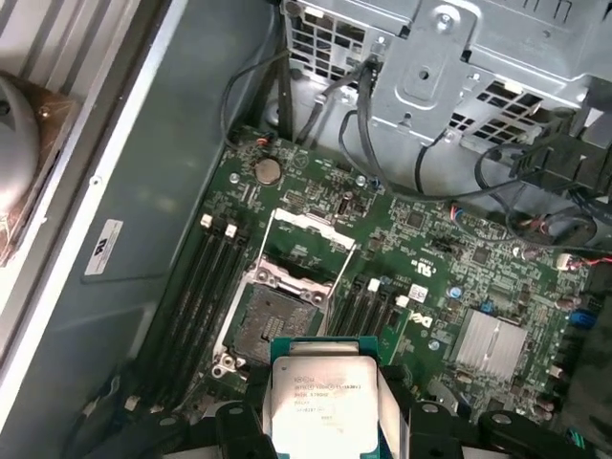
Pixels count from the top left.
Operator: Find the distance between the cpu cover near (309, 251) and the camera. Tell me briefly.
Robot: It's 30.0 centimeters away.
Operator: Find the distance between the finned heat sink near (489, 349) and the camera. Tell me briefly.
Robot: It's 28.5 centimeters away.
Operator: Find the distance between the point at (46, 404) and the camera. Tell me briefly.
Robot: It's 20.2 centimeters away.
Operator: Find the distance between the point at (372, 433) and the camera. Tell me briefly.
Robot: It's 15.5 centimeters away.
